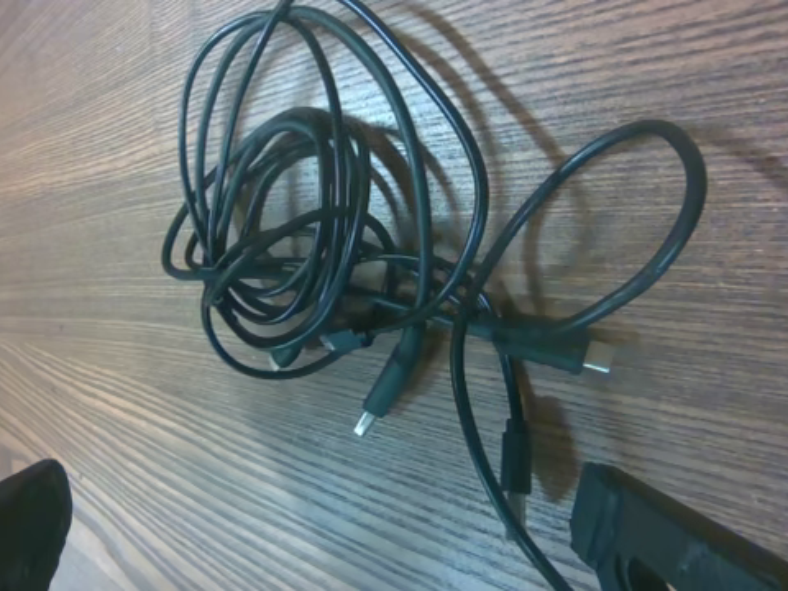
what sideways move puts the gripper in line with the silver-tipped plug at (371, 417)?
0.6 inches right, more or less.
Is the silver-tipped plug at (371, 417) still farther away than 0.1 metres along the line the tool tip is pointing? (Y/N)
N
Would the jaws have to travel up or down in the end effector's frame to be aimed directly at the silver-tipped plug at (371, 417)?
The gripper should go down.
